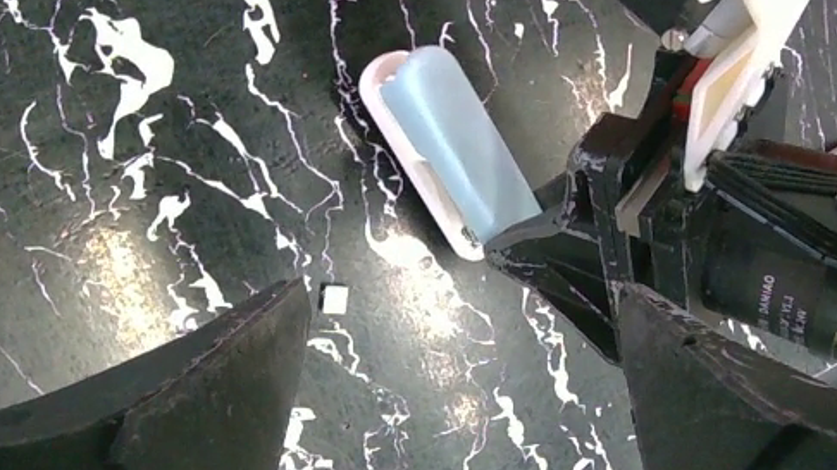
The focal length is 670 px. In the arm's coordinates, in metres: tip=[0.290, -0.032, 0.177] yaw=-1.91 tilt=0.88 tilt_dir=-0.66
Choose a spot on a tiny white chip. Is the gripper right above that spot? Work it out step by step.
Tiny white chip: at (333, 295)
Spot straight below the gripper: (329, 233)
Error right in the picture ≈ 0.001 m
Error up in the picture ≈ -0.028 m
Picture right, in the arm's axes = (cos(yaw), sin(yaw)) = (cos(-1.91), sin(-1.91)) = (-0.333, -0.943)
Picture up, in the arm's axes = (-sin(yaw), cos(yaw)) = (0.943, -0.333)
Move = error right × picture right + error up × picture up = 0.001 × (-0.333, -0.943) + (-0.028) × (0.943, -0.333) = (-0.027, 0.008) m
Goal = tip + move = (0.290, -0.032) + (-0.027, 0.008) = (0.263, -0.024) m
Distance to move = √((-0.027)² + 0.008²) = 0.028 m
Lined up (within 0.02 m)? 0.028 ≥ 0.02, so no
